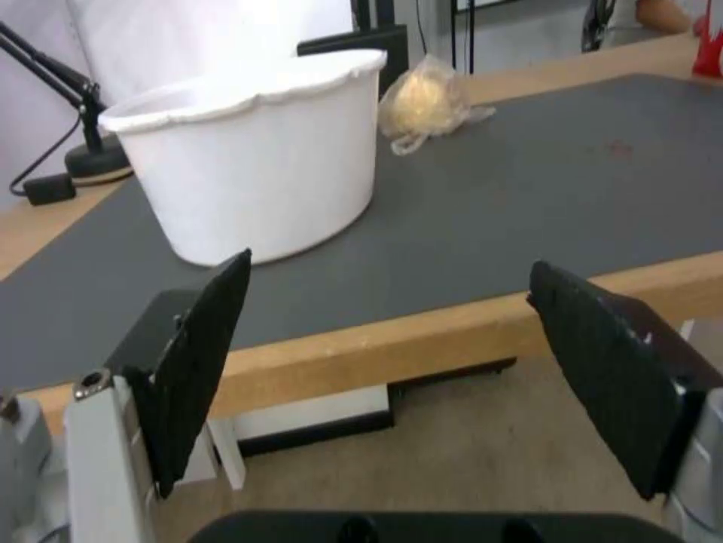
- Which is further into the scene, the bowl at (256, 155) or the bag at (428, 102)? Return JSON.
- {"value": "bag"}
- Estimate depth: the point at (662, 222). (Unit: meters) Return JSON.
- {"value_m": 0.242}
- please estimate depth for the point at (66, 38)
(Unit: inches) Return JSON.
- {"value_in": 26.9}
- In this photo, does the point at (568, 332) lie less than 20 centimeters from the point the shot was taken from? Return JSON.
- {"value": true}
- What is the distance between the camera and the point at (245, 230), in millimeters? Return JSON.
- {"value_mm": 259}
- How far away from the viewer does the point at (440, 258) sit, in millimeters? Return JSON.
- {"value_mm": 252}
